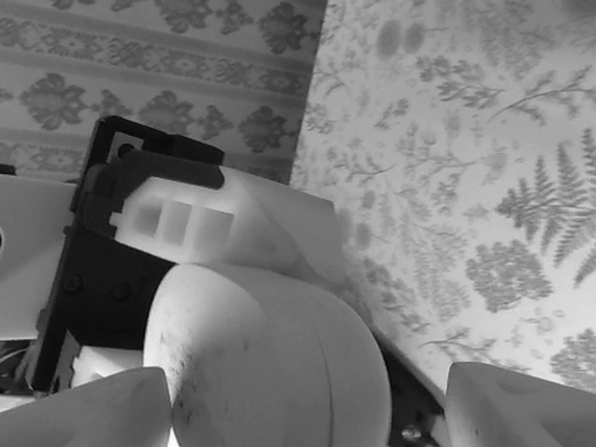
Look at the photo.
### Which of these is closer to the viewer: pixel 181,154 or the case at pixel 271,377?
The case at pixel 271,377.

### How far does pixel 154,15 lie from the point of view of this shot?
61.6 centimeters.

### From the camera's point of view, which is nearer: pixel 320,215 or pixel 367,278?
Pixel 320,215.

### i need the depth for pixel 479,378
8.3 centimeters.

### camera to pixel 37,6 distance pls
56.2 centimeters.

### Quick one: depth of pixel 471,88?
41.5 centimeters.

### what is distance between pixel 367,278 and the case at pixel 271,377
46.1 centimeters.

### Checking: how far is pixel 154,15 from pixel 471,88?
40.1 centimeters.

